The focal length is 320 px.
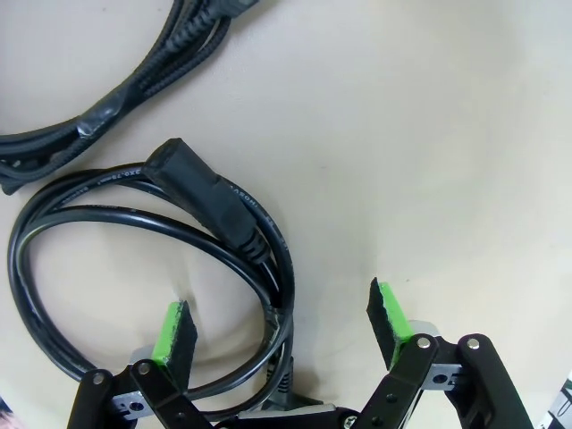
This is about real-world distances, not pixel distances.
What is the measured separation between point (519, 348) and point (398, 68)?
0.24 m

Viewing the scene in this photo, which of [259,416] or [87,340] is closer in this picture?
[259,416]

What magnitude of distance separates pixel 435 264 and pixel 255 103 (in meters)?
0.12

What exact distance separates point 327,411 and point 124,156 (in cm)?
12.5

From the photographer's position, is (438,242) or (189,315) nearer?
(189,315)

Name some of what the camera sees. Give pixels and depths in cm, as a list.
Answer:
- chunky plug (201, 183): 10.4 cm

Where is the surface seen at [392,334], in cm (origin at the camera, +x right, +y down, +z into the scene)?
(3.8, 4.1, 10.7)

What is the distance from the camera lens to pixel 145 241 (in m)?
0.14

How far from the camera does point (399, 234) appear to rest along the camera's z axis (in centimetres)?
15.3

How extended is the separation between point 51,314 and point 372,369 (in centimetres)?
20.1

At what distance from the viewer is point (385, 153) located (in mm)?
139

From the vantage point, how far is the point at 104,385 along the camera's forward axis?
8.2 centimetres

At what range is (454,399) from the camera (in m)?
0.09

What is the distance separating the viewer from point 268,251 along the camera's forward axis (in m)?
0.14

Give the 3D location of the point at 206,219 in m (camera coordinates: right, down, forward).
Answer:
(-0.028, 0.000, 0.111)

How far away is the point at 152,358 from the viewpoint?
0.10 meters

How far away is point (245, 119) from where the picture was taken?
0.13 meters

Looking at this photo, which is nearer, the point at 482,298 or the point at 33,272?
the point at 33,272
